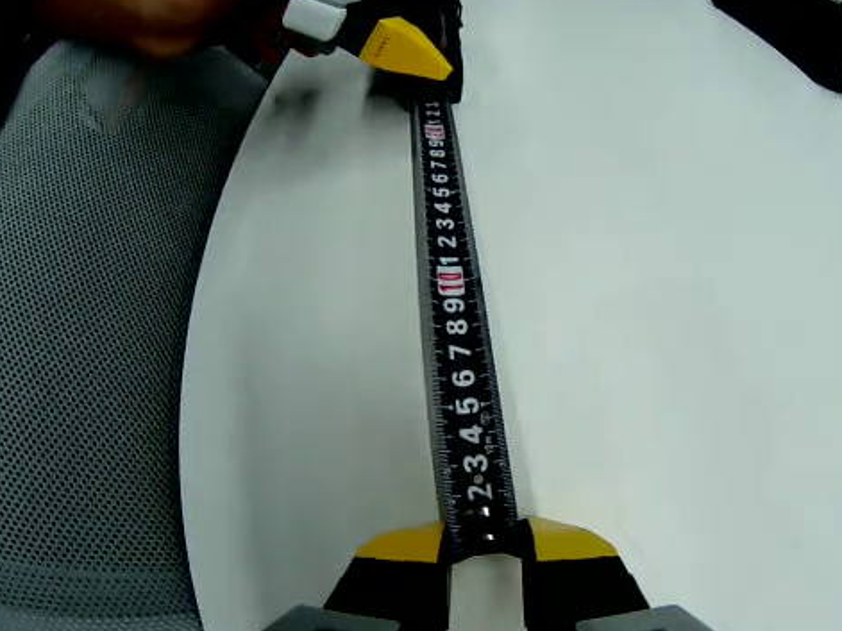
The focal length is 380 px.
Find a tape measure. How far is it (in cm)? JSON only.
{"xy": [467, 424], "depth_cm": 12.2}
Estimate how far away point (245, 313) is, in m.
0.16
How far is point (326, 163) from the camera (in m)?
0.20
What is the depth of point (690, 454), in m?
0.13
